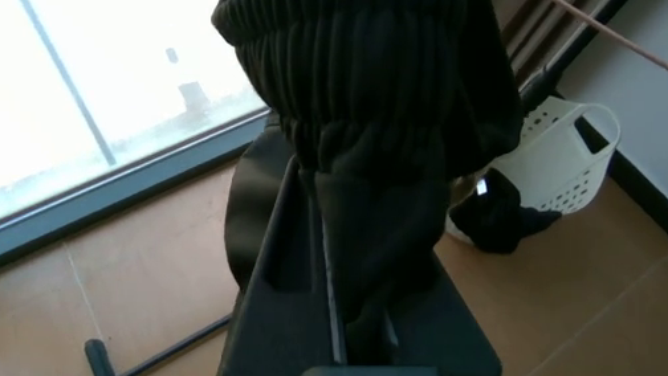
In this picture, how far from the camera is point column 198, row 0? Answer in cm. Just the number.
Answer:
101.0
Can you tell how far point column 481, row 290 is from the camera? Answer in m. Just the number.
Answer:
1.277
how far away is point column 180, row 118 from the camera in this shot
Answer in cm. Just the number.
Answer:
129.4
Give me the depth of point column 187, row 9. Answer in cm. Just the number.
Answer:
101.4
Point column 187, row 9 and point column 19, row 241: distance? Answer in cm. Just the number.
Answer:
77.2
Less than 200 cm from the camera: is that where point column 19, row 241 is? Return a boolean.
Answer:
True
